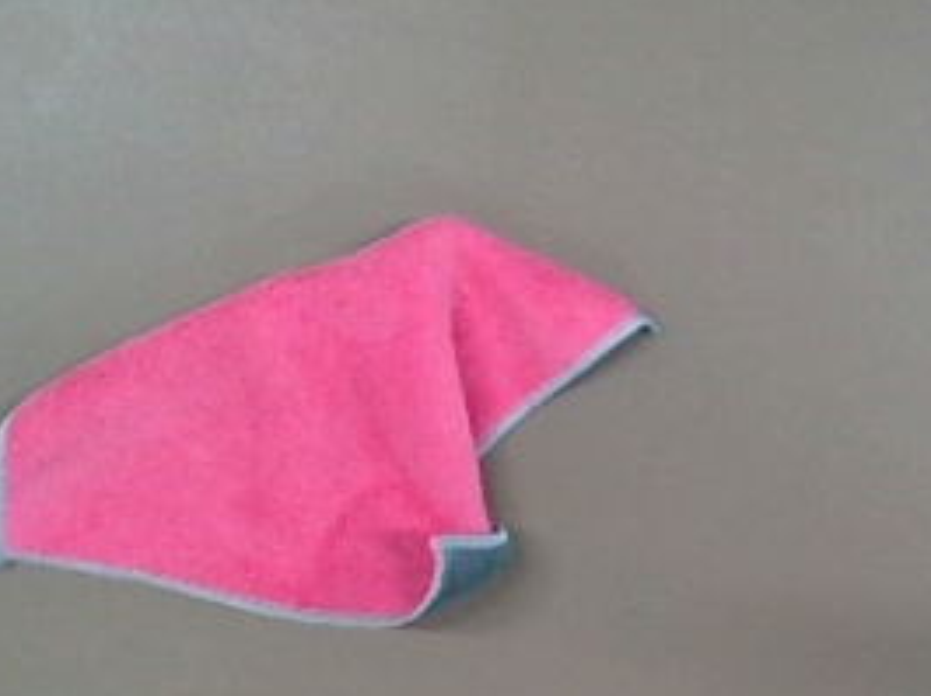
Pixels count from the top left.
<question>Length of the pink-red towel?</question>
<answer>Approx. 26.8cm</answer>
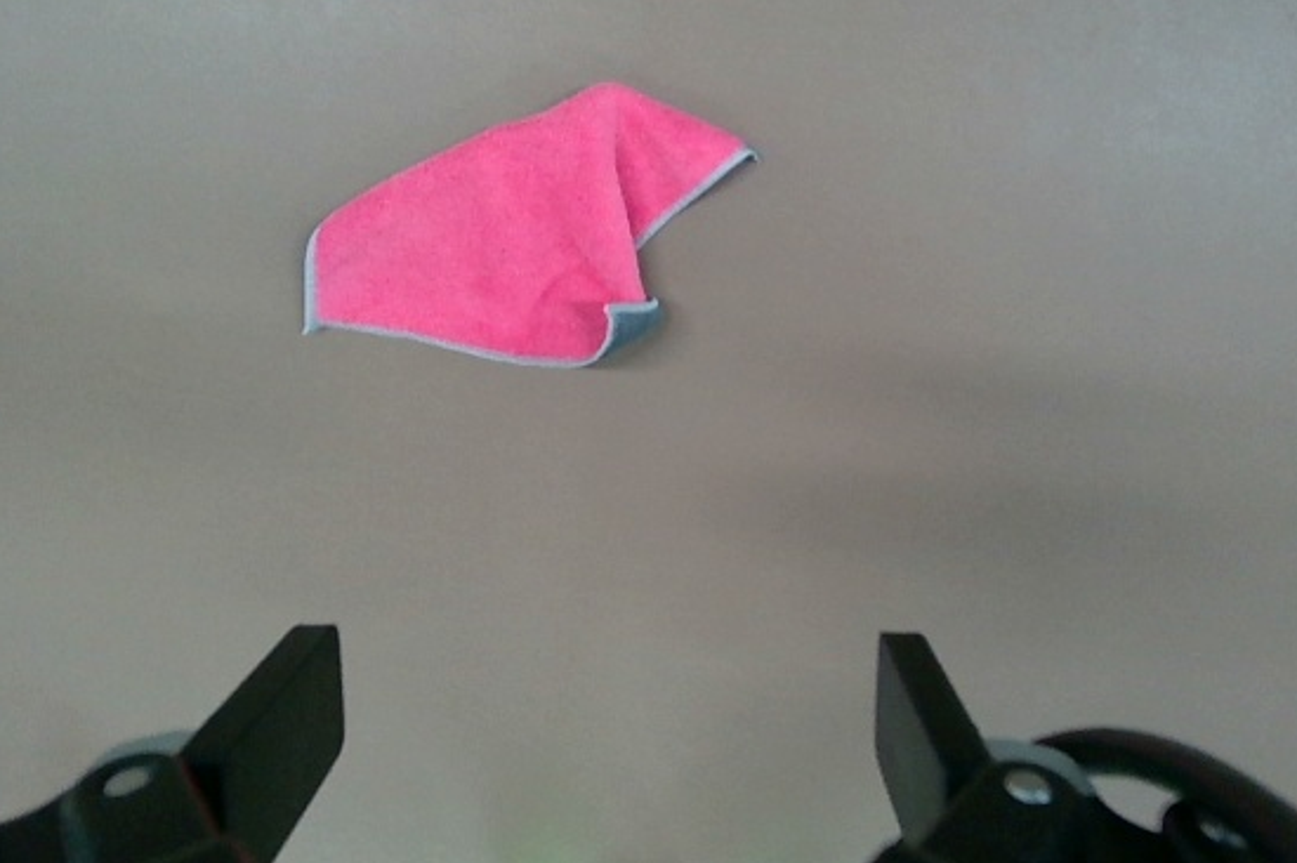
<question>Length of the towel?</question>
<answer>Approx. 26.0cm</answer>
